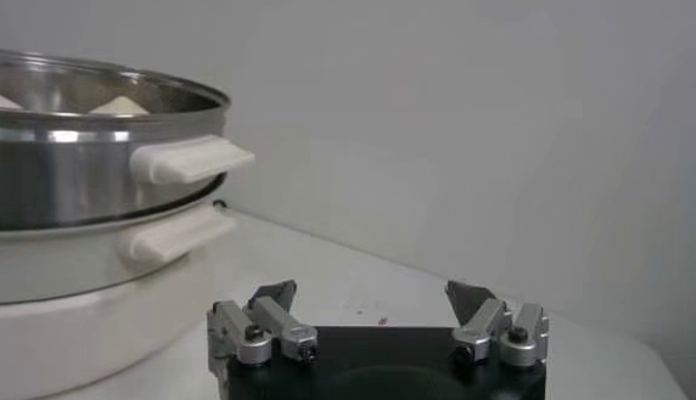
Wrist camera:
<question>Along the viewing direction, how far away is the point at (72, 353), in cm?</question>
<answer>29.6</answer>
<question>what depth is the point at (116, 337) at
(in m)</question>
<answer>0.315</answer>
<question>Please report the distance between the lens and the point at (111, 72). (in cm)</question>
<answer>45.8</answer>
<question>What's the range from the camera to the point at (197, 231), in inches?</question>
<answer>12.4</answer>
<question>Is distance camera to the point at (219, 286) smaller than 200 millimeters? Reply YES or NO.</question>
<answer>NO.</answer>
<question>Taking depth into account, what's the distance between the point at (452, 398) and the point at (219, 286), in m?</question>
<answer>0.399</answer>
